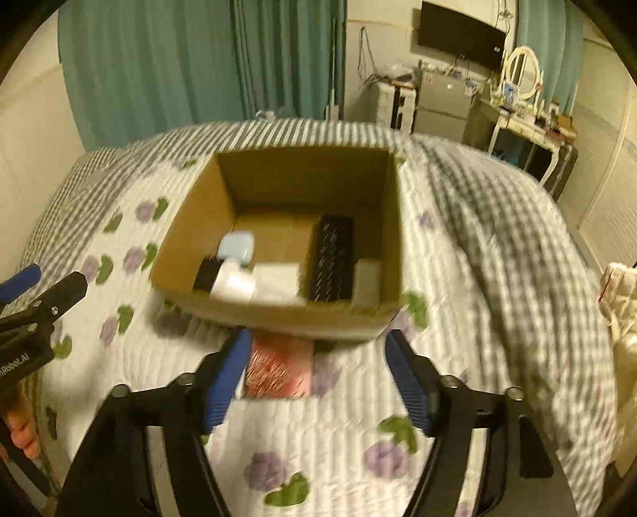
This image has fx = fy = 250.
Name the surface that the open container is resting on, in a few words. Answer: A bed with a floral quilt
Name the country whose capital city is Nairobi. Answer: Nairobi is the capital of Kenya.
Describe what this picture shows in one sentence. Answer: A gripper's jaws reach toward an open cardboard box holding several small items, with a pinkish-red packet beside it on a floral bedcover in a bedroom.
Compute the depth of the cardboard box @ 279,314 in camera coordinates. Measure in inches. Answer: 7 in.
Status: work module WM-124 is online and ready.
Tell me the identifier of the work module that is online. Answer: The work module that is online is WM-124.
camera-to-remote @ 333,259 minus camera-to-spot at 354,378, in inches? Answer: 2 in.
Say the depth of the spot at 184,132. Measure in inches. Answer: 19 in.
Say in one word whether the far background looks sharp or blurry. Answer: Blurry
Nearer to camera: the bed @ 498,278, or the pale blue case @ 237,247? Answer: The bed.
